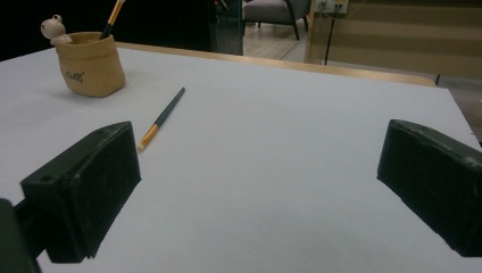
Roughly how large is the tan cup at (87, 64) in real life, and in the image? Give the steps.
True size: about 8.1 cm
Endpoints: (61, 72), (118, 56)
Apparent size = sqrt((118 - 61)^2 + (72 - 56)^2) = 59 px
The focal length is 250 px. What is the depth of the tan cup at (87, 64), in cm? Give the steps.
Depth = focal length * true size / apparent size = 250 * 8.1 / 59 = 34.3 cm
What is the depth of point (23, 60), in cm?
52.0
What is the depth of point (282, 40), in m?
3.254
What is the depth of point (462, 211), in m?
0.063
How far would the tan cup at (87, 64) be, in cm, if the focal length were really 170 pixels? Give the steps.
Depth = focal length * true size / apparent size = 170 * 8.1 / 59 = 23.3 cm
